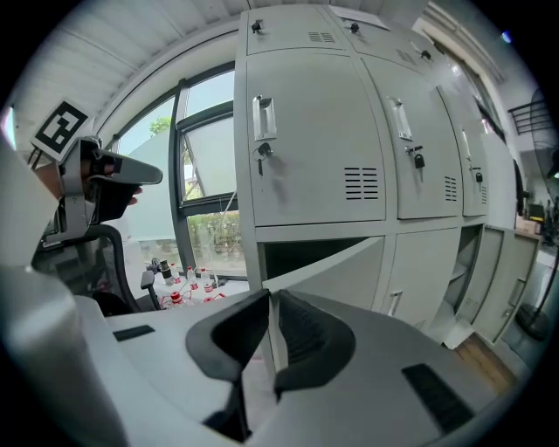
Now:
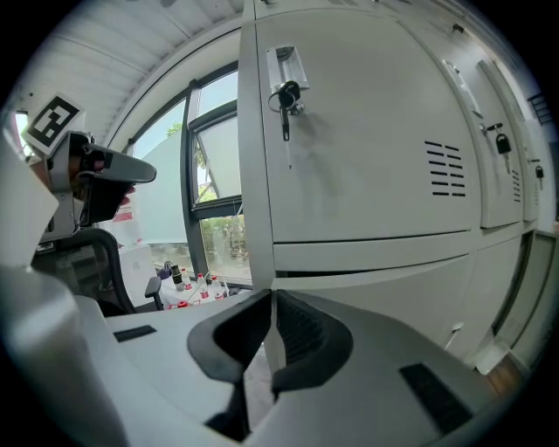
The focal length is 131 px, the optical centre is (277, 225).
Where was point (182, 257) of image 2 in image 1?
[166, 254]
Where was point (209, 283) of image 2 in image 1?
[198, 276]
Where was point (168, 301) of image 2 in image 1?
[160, 294]
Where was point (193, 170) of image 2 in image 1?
[180, 169]
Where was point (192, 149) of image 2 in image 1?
[180, 149]
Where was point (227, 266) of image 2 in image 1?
[214, 261]
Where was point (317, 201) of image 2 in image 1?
[277, 205]
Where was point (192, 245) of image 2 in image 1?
[180, 241]
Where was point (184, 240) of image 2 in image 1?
[172, 236]
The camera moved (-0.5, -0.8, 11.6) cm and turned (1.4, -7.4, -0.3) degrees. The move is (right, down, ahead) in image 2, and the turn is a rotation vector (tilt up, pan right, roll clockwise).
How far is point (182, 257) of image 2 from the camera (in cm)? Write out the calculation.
In image 1: (166, 254)
Lens distortion: too large to triangulate
Depth ≈ 121.2 cm
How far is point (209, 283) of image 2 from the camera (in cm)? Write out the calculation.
In image 1: (198, 276)
Lens distortion: too large to triangulate
Depth ≈ 97.7 cm
